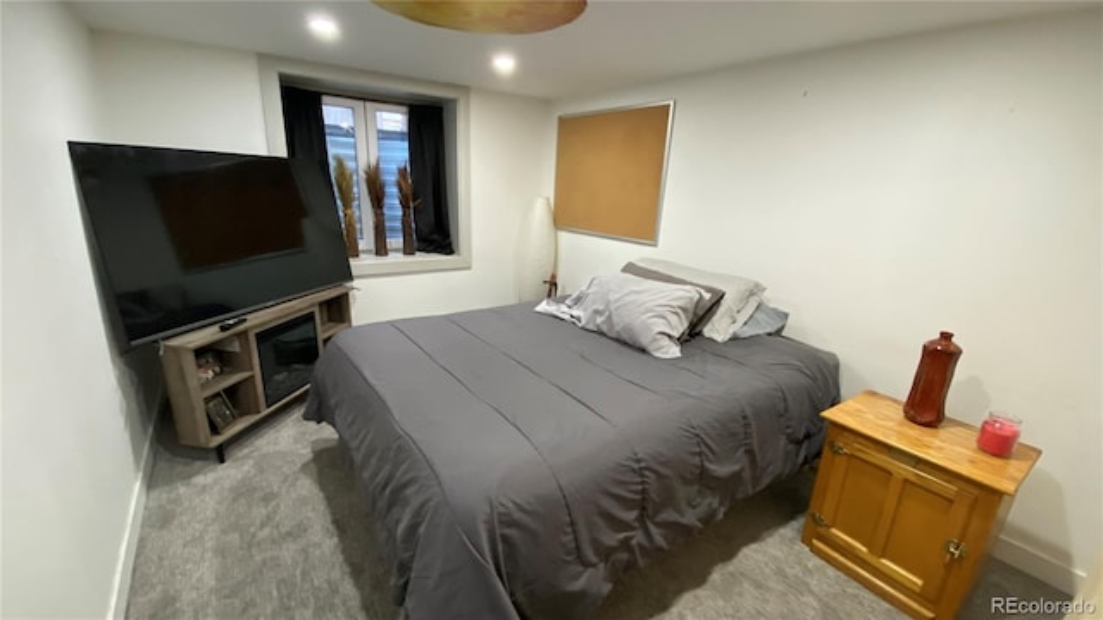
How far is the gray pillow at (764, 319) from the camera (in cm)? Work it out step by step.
Opposite edges: (766, 301), (734, 338)
Real size ~ 26.0 cm
Size in pixels = sqrt((766 - 734)**2 + (338 - 301)**2) = 49 px
Focal length ~ 450 px
Distance = focal length * real size / size in pixels = 450 * 26.0 / 49 = 238.8 cm
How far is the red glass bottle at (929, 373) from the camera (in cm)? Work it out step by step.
Opposite edges: (946, 330), (919, 425)
Real size ~ 36.5 cm
Size in pixels = sqrt((946 - 919)**2 + (425 - 330)**2) = 99 px
Distance = focal length * real size / size in pixels = 450 * 36.5 / 99 = 165.9 cm
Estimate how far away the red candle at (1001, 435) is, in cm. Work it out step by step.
Opposite edges: (1003, 415), (993, 456)
Real size ~ 14.2 cm
Size in pixels = sqrt((1003 - 993)**2 + (456 - 415)**2) = 42 px
Distance = focal length * real size / size in pixels = 450 * 14.2 / 42 = 152.1 cm
